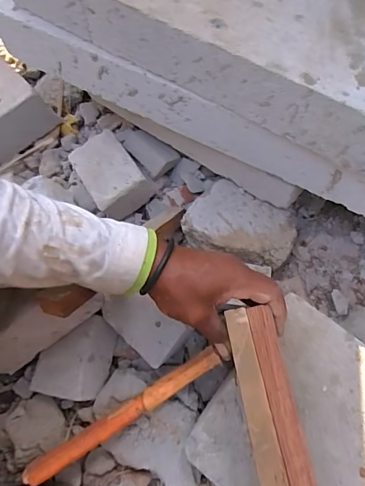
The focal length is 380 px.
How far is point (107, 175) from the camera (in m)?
0.527
